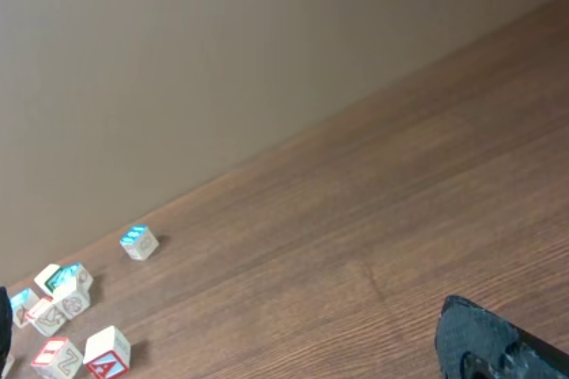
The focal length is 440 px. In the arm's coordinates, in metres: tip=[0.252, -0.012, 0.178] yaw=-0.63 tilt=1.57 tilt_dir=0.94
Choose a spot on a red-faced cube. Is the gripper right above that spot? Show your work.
Red-faced cube: at (109, 351)
Spot straight below the gripper: below the picture
Offset right in the picture ≈ -0.198 m
Offset up in the picture ≈ 0.201 m
Picture right, in the arm's axes = (cos(yaw), sin(yaw)) = (cos(-0.63), sin(-0.63)) = (0.808, -0.589)
Picture up, in the arm's axes = (-sin(yaw), cos(yaw)) = (0.589, 0.808)
Move = offset right × picture right + offset up × picture up = -0.198 × (0.808, -0.589) + 0.201 × (0.589, 0.808) = (-0.042, 0.279) m
New position = tip + move = (0.252, -0.012) + (-0.042, 0.279) = (0.210, 0.267) m
Length of the move = √((-0.042)² + 0.279²) = 0.282 m
Lined up (within 0.02 m)? 0.282 ≥ 0.02, so no
